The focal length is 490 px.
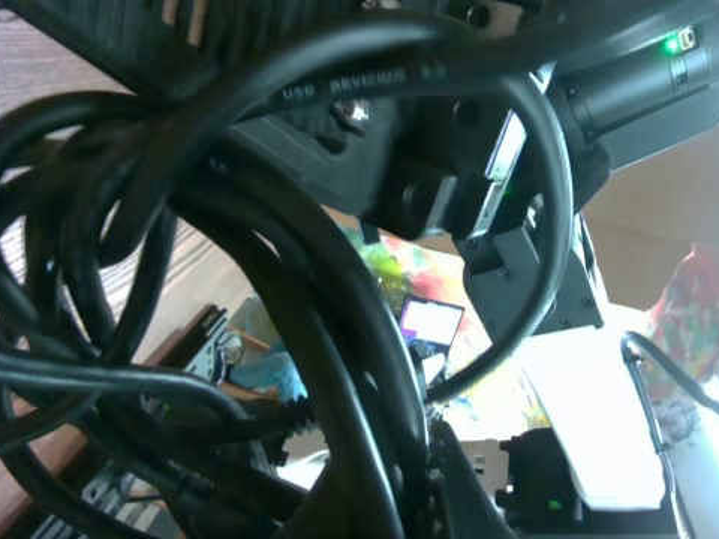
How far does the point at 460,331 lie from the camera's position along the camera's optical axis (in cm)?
251.0

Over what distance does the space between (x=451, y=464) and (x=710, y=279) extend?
8.718 feet

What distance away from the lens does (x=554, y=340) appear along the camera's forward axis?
0.253 metres

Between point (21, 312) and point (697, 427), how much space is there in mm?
3307

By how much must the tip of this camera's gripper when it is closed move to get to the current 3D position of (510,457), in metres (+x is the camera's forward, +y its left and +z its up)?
(0.299, -0.118, -0.123)

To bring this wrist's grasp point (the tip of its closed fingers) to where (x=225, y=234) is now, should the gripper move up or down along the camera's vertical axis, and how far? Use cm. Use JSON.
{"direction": "up", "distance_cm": 4.1}

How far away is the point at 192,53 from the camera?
8.7 cm

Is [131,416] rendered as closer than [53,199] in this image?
No

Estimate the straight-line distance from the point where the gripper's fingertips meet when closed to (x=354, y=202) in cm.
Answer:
5.7

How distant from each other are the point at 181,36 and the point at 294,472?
39.8 cm

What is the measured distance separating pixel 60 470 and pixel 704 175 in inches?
35.36

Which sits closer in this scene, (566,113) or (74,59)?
(566,113)

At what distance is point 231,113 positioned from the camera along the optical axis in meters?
0.084

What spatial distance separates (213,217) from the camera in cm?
9.7

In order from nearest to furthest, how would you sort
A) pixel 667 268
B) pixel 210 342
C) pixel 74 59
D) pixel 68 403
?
pixel 68 403, pixel 74 59, pixel 210 342, pixel 667 268

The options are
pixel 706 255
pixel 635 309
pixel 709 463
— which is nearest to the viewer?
pixel 635 309

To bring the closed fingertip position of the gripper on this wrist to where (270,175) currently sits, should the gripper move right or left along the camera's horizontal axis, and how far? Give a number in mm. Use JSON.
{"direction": "left", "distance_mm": 24}

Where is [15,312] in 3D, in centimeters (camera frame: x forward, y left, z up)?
(10.7, 7.1, -0.9)

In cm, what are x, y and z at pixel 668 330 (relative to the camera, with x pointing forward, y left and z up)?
(235.2, -159.1, -31.3)

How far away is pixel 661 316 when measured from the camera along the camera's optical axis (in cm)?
233.0

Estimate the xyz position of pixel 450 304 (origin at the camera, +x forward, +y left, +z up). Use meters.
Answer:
(2.392, -0.454, -0.175)

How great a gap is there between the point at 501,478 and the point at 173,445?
326 millimetres

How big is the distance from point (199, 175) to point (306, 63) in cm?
2.9

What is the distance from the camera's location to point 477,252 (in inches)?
8.19

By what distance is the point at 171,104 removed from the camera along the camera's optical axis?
0.092 m

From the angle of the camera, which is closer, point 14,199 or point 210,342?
point 14,199

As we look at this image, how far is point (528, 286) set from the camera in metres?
0.206
